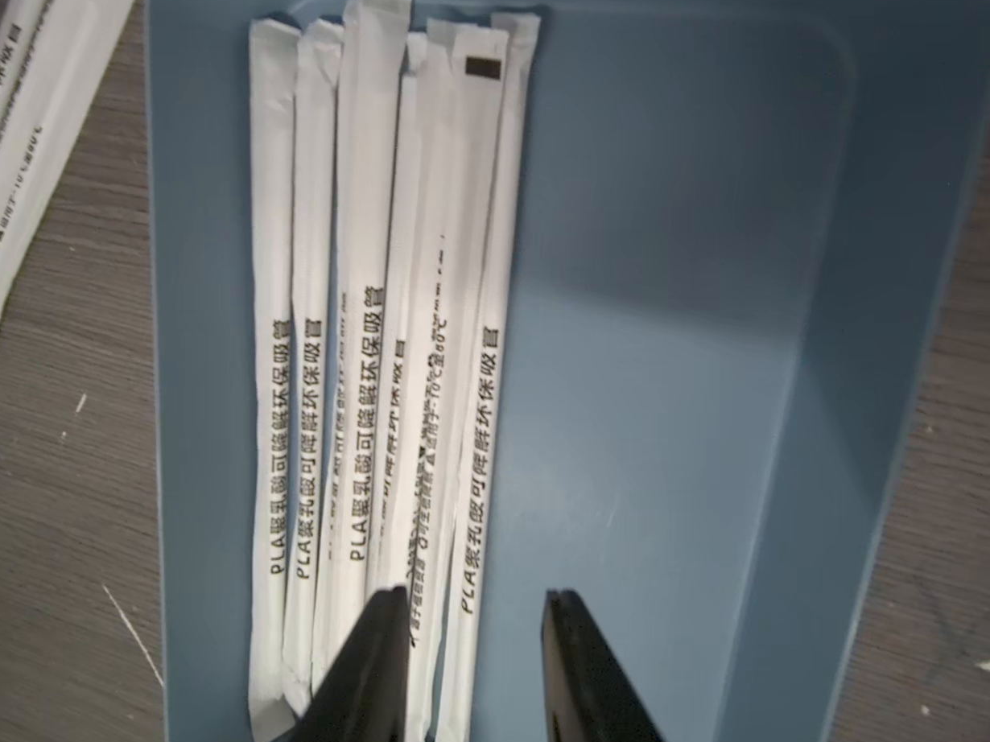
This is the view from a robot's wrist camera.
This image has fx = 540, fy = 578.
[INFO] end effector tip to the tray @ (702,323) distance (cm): 9.4
